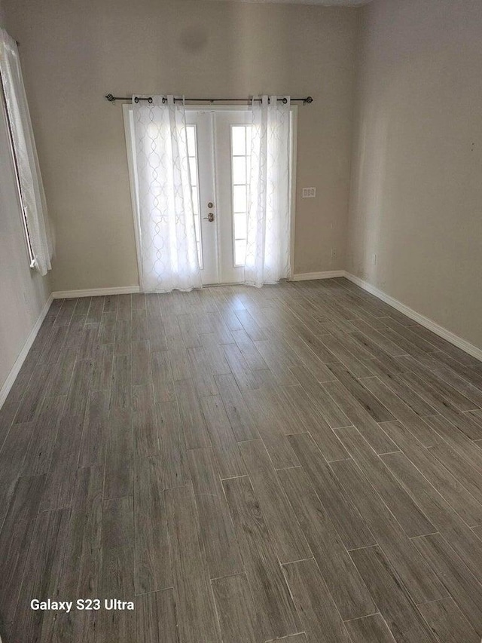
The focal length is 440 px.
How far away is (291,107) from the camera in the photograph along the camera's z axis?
519 cm

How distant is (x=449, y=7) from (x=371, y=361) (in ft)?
9.69

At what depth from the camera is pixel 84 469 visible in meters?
2.44

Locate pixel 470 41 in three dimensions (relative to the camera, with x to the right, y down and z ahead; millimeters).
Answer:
(1781, -2170, 3430)

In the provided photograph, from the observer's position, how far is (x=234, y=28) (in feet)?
15.7

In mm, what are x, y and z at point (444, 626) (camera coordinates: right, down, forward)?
(739, 1106, 1602)

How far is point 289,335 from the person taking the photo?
418 centimetres

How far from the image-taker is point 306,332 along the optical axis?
4234 mm

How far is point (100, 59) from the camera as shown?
15.1 feet

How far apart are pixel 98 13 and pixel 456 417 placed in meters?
4.97

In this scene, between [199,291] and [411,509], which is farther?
[199,291]

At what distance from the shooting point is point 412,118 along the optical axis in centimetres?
426

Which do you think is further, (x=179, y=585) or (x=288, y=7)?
(x=288, y=7)

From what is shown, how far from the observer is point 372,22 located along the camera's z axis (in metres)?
4.81

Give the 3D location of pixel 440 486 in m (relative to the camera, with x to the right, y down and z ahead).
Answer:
(1.03, 0.85, 2.28)

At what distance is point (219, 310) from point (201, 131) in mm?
2114

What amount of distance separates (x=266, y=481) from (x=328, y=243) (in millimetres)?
4126

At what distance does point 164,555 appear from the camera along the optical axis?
191 cm

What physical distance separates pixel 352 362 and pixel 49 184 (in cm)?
378

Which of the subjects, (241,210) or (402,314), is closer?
(402,314)

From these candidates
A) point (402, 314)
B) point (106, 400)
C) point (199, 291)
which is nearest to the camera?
point (106, 400)

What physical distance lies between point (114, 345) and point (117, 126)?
2528 mm

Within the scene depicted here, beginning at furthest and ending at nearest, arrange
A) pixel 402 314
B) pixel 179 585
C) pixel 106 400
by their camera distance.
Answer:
pixel 402 314, pixel 106 400, pixel 179 585
